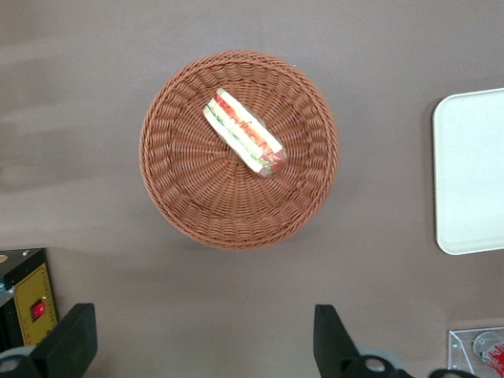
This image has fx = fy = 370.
the basket - width: 29.0 cm.
the tray located at <486, 129> to the basket located at <227, 207> straight line: 43.2 cm.
camera depth of the basket: 60.3 cm.
